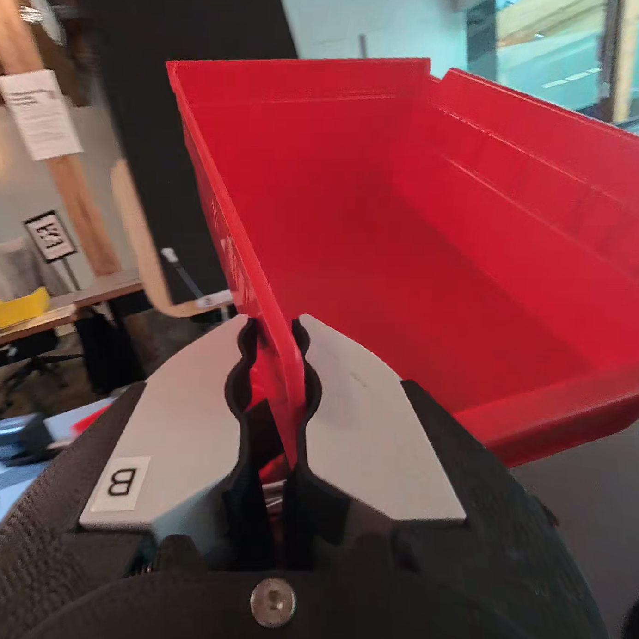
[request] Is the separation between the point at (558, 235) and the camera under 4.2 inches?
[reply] Nope
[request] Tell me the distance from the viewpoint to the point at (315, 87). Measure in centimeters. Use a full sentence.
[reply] In camera coordinates, the point at (315, 87) has a depth of 30 centimeters.
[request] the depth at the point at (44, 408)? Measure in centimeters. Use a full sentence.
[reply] From the viewpoint of this photo, the point at (44, 408) is 217 centimeters away.
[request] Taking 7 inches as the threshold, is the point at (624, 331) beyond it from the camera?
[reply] Yep
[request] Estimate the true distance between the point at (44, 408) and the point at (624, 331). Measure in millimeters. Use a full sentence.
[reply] Measured point to point, the point at (44, 408) and the point at (624, 331) are 2811 millimeters apart.
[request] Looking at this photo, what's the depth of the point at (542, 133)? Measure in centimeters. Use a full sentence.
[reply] Looking through the camera, the point at (542, 133) is about 25 centimeters away.
